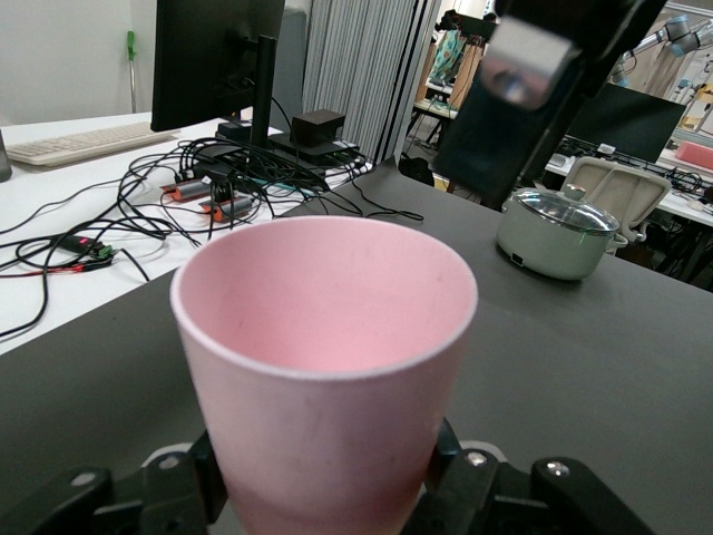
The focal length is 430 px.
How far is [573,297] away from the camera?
935mm

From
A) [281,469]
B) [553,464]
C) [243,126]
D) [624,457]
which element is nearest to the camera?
[281,469]

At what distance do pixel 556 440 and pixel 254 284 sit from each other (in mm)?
569

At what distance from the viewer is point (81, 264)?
0.65 m

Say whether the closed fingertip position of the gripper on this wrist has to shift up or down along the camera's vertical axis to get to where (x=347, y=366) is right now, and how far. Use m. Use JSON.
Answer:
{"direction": "up", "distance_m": 0.030}

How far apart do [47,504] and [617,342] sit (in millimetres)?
917

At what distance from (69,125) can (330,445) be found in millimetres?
1329

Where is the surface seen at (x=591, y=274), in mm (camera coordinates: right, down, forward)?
(574, 6, 1067)

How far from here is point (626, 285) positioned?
105.8 centimetres

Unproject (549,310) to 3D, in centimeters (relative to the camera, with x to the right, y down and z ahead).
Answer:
(37.9, 7.6, 86.1)

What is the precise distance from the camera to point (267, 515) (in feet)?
0.34

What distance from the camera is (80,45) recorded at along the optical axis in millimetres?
2056

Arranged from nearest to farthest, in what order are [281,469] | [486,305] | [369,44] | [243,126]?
[281,469]
[486,305]
[243,126]
[369,44]

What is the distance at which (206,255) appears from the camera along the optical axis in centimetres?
11.3

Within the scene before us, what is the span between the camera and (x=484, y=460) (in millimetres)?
111

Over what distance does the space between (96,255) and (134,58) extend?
210.3 centimetres

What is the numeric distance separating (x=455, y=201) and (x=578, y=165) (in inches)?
36.64

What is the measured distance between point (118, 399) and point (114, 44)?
2.38 m

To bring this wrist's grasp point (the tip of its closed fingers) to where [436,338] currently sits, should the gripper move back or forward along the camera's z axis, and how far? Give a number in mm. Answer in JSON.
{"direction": "back", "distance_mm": 46}

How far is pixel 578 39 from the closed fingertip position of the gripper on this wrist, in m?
0.19

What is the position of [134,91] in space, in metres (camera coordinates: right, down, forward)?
(-1.237, -0.986, 2.343)

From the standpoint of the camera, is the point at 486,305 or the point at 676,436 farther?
the point at 486,305

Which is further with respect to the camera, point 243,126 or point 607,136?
point 607,136

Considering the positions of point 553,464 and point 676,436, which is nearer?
point 553,464

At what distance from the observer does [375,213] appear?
105.7cm

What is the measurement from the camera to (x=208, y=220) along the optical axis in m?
0.86

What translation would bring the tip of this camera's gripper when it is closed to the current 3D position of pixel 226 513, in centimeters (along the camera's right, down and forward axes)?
(-11.3, 16.0, 23.1)
